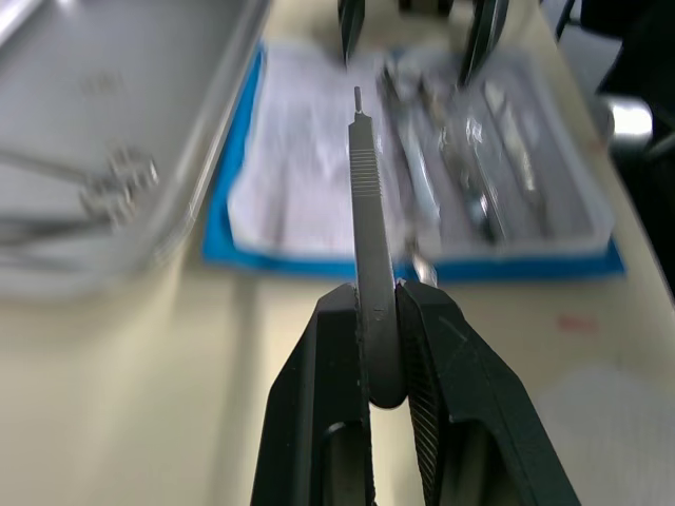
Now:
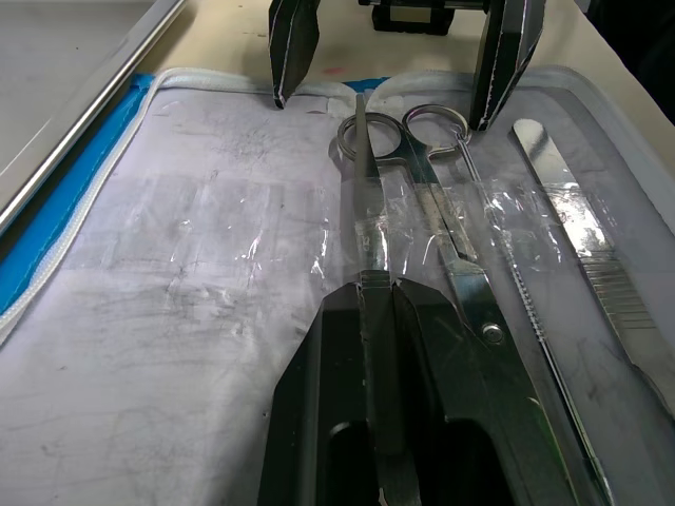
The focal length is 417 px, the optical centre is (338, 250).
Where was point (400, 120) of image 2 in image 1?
[416, 79]
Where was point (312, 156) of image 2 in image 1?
[368, 100]
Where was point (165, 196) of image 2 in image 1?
[291, 119]
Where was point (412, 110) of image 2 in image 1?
[424, 72]
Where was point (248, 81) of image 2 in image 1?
[322, 49]
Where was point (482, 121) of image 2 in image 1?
[466, 81]
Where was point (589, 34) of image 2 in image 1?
[541, 22]
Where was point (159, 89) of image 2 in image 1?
[267, 52]
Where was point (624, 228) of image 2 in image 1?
[534, 144]
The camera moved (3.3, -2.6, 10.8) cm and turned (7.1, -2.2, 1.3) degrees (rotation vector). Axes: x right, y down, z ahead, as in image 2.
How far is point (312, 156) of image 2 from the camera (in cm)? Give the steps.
Match in image 1: (368, 100)
Lens distortion: small
Without the rotation = (368, 100) rotated by (-7.1, 2.2, -1.3) degrees = (380, 155)
Shift in x = 380 - 312 = 68 px
Pixels from centre = 380 - 338 = 42 px
Depth = (focal length * move right - pixels from centre * move ahead) / shift = (417 * 3.3 - 42 * 10.8) / 68 = (1376.1 - 453.6) / 68 = 922.5 / 68 = 13.6 cm
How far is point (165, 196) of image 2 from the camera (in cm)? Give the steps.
Match in image 1: (291, 119)
Lens distortion: small
Without the rotation = (291, 119) rotated by (-7.1, 2.2, -1.3) degrees = (306, 175)
Shift in x = 306 - 165 = 141 px
Pixels from centre = 306 - 338 = -32 px
Depth = (focal length * move right - pixels from centre * move ahead) / shift = (417 * 3.3 - (-32) * 10.8) / 141 = (1376.1 - (-345.6)) / 141 = 1721.7 / 141 = 12.2 cm
